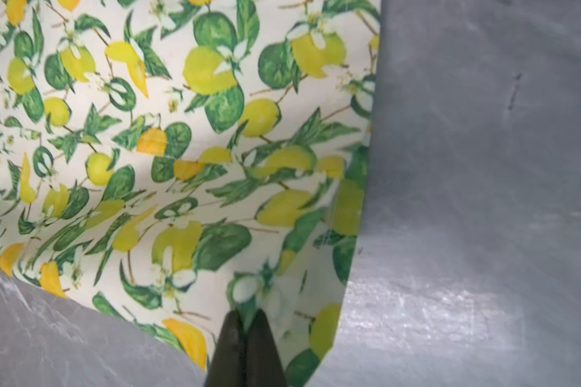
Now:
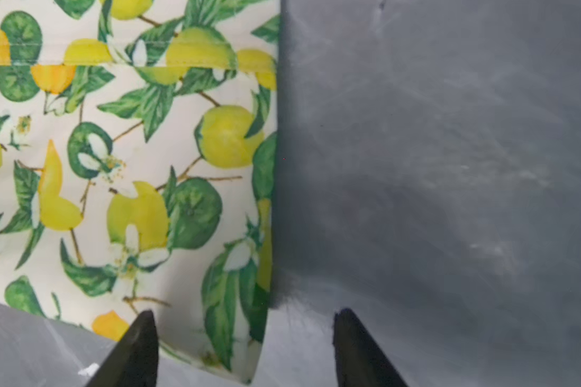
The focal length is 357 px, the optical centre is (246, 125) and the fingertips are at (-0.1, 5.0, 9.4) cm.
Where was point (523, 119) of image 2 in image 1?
out of view
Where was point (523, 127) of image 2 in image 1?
out of view
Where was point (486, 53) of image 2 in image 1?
out of view
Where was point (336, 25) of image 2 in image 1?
[471, 119]
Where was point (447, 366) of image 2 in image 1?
out of view
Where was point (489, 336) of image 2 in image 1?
out of view
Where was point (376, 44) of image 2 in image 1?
[505, 134]
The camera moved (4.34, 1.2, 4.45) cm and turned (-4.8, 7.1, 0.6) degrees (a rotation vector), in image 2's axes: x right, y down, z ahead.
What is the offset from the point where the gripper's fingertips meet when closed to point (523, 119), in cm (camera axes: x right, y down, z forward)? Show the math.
Same point in image 1: out of view, so can't triangulate
Depth ≈ 9.1 cm
Right of the camera = (x − centre x) × depth / focal length = (523 − 246) × 9.1 / 357 = 7.1 cm
Down from the camera = (y − centre y) × depth / focal length = (119 − 125) × 9.1 / 357 = -0.2 cm
Offset = (right, down, depth) − fingertips = (7.1, -0.2, 9.1) − (-0.1, 5.0, 9.4) = (7.2, -5.2, -0.3) cm
Between the fingers? no
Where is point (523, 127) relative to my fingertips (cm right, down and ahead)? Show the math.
Same point in image 1: out of view, so can't triangulate
Depth ≈ 9.1 cm
Right of the camera = (x − centre x) × depth / focal length = (523 − 246) × 9.1 / 357 = 7.1 cm
Down from the camera = (y − centre y) × depth / focal length = (127 − 125) × 9.1 / 357 = 0.1 cm
Offset = (right, down, depth) − fingertips = (7.1, 0.1, 9.1) − (-0.1, 5.0, 9.4) = (7.2, -4.9, -0.3) cm
Between the fingers? no
